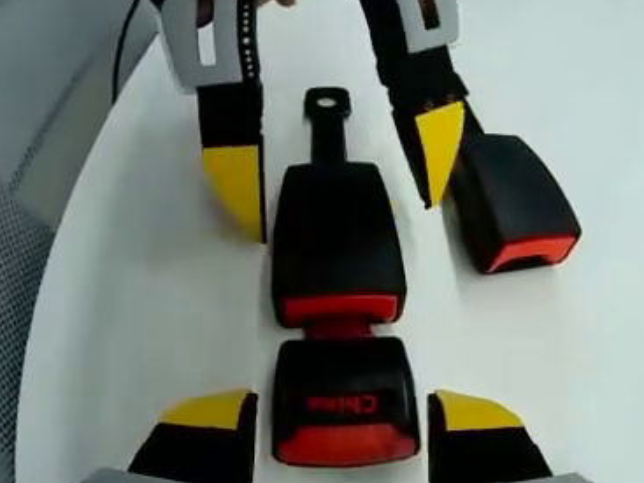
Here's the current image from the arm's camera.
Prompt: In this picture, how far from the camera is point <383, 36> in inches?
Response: around 4.8 inches

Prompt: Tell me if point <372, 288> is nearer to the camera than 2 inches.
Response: nope

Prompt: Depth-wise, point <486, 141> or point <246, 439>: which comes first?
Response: point <246, 439>

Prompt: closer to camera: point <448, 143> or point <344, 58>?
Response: point <448, 143>

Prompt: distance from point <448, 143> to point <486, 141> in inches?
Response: around 2.0 inches

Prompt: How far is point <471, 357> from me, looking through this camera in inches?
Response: around 5.9 inches

